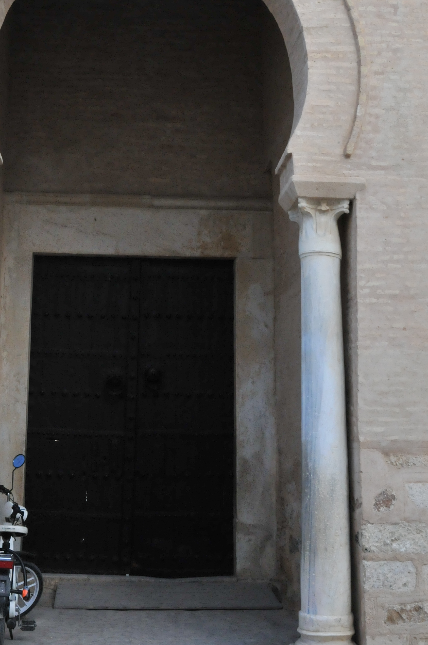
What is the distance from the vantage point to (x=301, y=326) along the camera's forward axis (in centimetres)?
591

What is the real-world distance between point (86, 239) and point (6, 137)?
3.82 ft

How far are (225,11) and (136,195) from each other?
1951 millimetres

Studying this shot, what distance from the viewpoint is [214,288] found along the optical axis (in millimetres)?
7682

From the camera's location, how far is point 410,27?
542cm

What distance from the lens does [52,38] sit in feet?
25.0

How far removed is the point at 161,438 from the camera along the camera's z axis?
7.45 metres

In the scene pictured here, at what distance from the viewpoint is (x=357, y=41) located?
531cm

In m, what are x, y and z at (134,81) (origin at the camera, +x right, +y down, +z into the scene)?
(-0.72, -2.17, 7.66)

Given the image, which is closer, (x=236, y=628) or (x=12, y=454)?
(x=236, y=628)

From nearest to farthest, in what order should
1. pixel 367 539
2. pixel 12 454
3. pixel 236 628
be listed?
pixel 367 539
pixel 236 628
pixel 12 454

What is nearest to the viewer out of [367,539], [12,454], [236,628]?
[367,539]

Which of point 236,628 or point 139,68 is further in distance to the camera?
point 139,68

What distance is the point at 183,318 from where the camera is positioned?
760 centimetres

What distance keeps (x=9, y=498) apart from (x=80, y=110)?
11.7ft

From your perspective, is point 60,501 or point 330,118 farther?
point 60,501

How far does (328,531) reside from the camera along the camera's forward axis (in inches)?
198

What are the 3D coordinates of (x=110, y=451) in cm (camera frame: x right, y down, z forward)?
(-87, 108, 739)

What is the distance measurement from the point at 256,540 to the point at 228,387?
1.26 m

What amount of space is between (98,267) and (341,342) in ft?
9.94

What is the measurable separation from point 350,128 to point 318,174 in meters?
0.37

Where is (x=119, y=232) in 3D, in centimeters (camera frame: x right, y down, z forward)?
(-82, -79, 752)

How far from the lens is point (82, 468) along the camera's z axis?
7.34 metres
